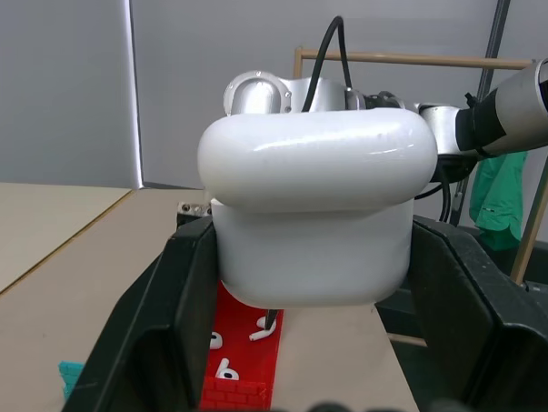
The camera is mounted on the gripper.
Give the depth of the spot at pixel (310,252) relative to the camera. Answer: About 8.6cm from the camera.
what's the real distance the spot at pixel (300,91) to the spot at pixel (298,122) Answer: Estimated: 20.3cm.
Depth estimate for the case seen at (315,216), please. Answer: Roughly 8.3cm from the viewpoint.
